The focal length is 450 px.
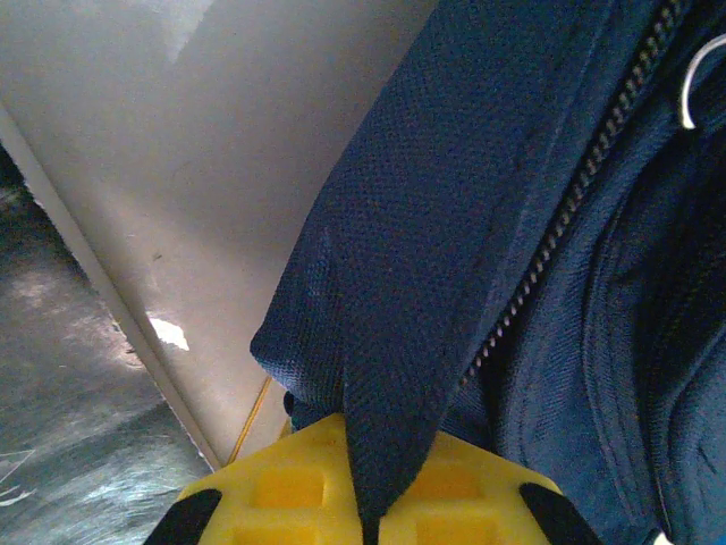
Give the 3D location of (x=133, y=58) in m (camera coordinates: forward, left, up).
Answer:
(0.072, 0.038, 0.035)

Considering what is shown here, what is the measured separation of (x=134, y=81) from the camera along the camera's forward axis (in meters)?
0.074

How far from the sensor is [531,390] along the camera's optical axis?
4.47 inches

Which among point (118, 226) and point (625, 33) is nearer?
point (625, 33)

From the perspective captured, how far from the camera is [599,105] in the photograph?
68 mm

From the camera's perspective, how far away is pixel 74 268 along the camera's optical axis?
7.4 cm

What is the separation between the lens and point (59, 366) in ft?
0.272

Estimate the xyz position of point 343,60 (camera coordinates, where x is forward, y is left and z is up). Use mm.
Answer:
(91, 4, 43)

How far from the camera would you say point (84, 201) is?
0.264ft

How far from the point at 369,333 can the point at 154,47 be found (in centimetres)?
5.9

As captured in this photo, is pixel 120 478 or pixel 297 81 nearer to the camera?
pixel 297 81

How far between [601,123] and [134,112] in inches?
3.07

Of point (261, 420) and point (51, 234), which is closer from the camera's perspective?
point (51, 234)

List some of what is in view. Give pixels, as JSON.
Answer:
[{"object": "zipper track", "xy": [566, 215]}]

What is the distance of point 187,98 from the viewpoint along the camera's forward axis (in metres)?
0.080

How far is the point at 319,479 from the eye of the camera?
70 millimetres

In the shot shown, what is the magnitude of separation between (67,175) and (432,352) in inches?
2.71

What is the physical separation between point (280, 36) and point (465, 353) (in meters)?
0.065
